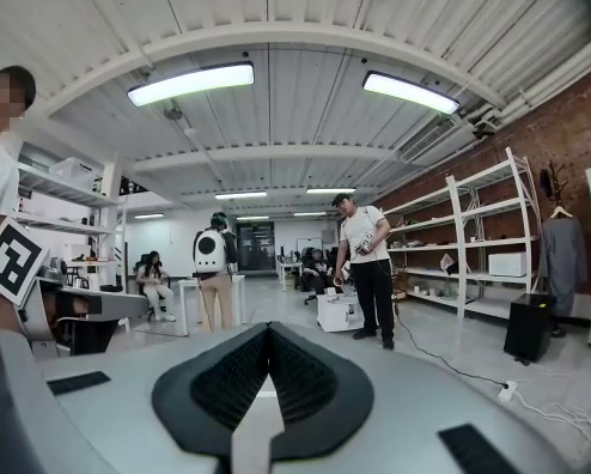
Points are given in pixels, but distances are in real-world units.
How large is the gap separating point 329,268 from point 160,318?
334.4cm

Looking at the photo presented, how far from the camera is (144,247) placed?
176.63 inches

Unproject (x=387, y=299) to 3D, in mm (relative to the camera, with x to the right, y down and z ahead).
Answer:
(974, 654, 1784)

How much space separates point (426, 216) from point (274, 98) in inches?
142.60

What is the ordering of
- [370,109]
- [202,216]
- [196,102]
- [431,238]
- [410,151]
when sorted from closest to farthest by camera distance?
[196,102] → [370,109] → [410,151] → [431,238] → [202,216]

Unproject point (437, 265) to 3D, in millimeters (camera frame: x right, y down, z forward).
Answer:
(2826, 550, 3163)

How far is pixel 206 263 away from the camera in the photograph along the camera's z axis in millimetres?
1603

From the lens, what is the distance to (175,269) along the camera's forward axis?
4.652 m

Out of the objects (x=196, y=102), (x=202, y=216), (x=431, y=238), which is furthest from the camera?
(x=202, y=216)

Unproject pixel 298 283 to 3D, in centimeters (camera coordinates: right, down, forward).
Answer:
(10.9, 144.1, 557.3)

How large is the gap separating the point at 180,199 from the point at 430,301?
6381mm

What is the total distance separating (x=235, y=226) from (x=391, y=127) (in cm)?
462.0

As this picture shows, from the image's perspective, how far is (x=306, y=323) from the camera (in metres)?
2.597

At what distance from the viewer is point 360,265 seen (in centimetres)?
195.4

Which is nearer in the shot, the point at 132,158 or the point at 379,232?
the point at 379,232

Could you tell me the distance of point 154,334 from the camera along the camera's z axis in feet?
6.004

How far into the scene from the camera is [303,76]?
5.134 ft

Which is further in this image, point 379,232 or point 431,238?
point 431,238

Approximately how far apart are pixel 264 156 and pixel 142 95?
2.004 metres

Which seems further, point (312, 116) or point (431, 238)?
point (431, 238)

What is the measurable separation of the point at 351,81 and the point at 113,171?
3.661 metres

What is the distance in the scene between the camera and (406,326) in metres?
2.158

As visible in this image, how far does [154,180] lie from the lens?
3.196 metres
